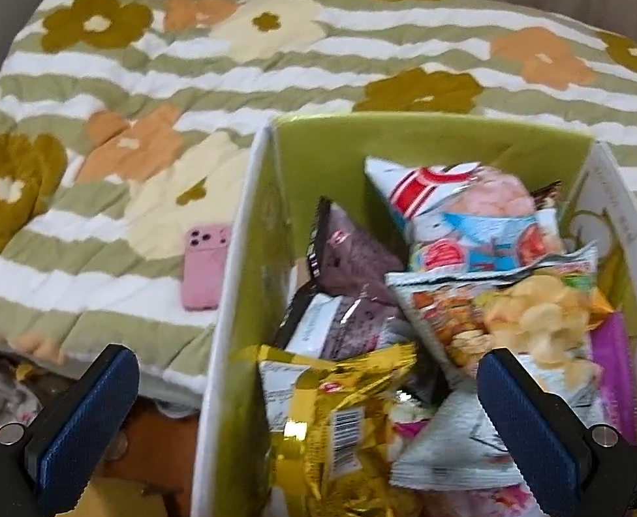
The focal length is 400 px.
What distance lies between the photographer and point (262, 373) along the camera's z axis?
0.212 metres

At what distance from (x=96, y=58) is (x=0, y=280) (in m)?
0.553

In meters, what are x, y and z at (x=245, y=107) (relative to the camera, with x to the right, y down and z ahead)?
(-0.143, -0.297, 0.746)

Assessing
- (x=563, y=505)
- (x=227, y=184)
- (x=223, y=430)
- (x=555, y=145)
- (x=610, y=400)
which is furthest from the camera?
(x=227, y=184)

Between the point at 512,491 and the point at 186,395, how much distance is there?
460 mm

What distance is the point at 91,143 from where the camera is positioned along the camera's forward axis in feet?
2.232

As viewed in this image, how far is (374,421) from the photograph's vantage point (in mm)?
198

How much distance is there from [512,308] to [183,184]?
577 millimetres

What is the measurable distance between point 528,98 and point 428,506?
2.763 ft

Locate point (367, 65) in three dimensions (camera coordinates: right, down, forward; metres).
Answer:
(0.111, -0.426, 0.814)

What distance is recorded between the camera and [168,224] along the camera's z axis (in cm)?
58.4

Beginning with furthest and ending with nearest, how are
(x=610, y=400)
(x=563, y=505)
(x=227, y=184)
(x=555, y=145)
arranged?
(x=227, y=184), (x=555, y=145), (x=610, y=400), (x=563, y=505)

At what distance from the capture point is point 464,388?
17.2cm

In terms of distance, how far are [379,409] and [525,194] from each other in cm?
15.2

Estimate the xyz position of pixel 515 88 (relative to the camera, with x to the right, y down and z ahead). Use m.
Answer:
(0.443, -0.374, 0.762)

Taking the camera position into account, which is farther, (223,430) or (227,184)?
(227,184)

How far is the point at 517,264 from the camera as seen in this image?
7.96 inches

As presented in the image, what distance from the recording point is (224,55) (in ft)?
2.765

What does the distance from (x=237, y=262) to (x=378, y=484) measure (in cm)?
13.4

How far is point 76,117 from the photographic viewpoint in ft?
2.249

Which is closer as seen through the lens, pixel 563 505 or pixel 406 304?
pixel 563 505

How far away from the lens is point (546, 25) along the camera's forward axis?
88.1cm

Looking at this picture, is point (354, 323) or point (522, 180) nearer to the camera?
point (354, 323)
